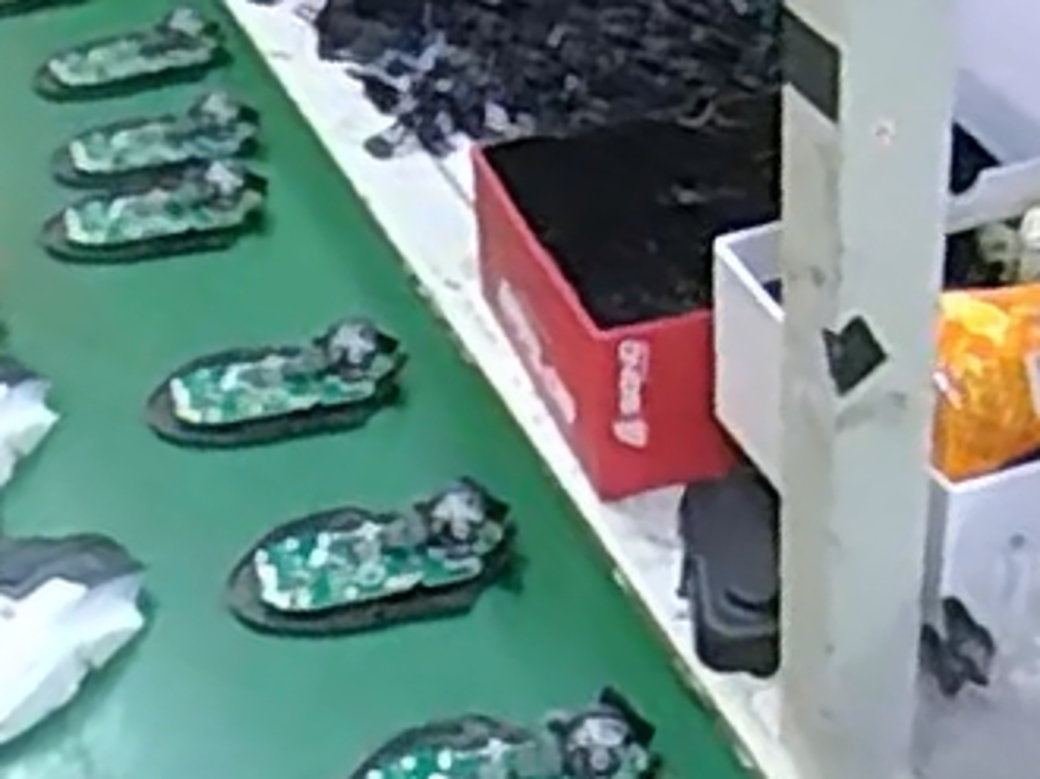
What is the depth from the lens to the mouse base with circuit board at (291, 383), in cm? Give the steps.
Edges: (150, 424), (405, 359)
True span across the line of sight ≈ 12.5 cm
Span in pixels = √((405 − 150)² + (424 − 359)²) = 263 px
Focal length ≈ 1890 px
Depth = focal length × true span / span in pixels = 1890 × 12.5 / 263 = 89.8 cm
